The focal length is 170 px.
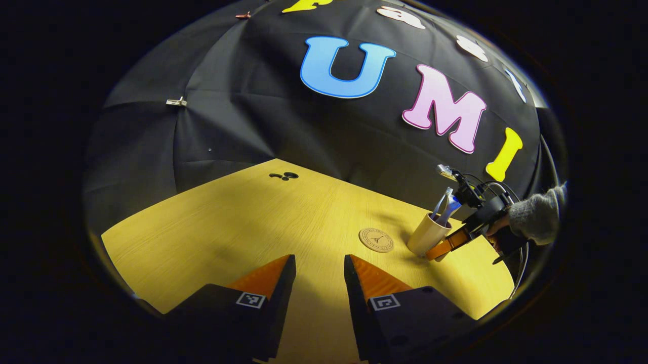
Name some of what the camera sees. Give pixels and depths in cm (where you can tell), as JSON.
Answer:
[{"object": "yellow wooden table", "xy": [243, 217], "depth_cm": 29.5}, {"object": "cup", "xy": [428, 235], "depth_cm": 29.5}, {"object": "coaster", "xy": [376, 239], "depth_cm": 33.7}, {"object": "grey sleeve", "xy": [536, 217]}]

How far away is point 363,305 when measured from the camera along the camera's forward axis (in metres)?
0.069

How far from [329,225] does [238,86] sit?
0.675 meters

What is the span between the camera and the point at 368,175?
616mm

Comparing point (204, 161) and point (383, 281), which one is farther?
point (204, 161)

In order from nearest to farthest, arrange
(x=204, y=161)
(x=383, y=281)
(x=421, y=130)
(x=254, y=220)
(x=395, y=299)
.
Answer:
(x=395, y=299) < (x=383, y=281) < (x=254, y=220) < (x=421, y=130) < (x=204, y=161)

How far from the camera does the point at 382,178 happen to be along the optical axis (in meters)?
0.607

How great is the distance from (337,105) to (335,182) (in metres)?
0.325

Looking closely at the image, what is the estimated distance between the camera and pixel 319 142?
591 mm

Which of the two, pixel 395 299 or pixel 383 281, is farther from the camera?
pixel 383 281

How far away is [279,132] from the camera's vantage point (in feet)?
1.924

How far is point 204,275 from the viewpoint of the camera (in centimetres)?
14.7

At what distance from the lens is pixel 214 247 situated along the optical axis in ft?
0.660

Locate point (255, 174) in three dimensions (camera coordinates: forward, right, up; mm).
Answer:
(502, -224, 50)

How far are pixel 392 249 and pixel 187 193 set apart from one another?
50.7 cm

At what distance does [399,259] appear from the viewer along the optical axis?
0.949 feet

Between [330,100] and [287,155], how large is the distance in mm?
304

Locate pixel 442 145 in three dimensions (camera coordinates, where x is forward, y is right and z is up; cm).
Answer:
(47.3, 44.4, 17.7)
